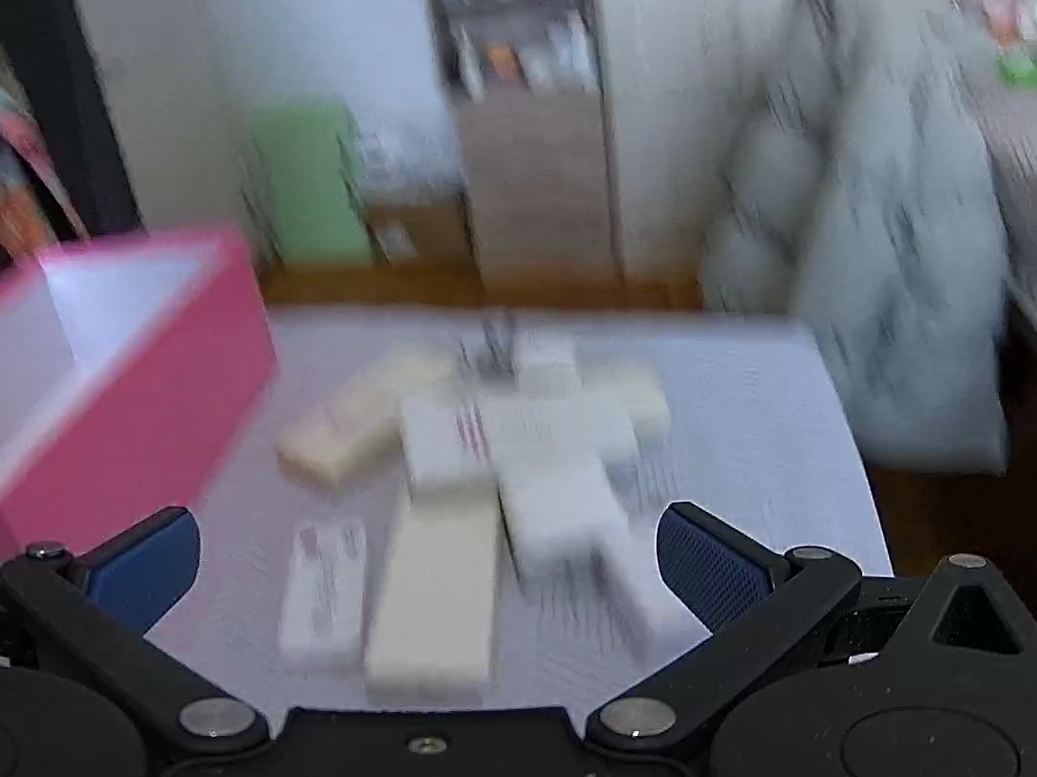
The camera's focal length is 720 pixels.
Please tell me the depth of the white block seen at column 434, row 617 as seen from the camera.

0.29 m

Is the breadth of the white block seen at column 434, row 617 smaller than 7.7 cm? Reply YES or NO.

YES

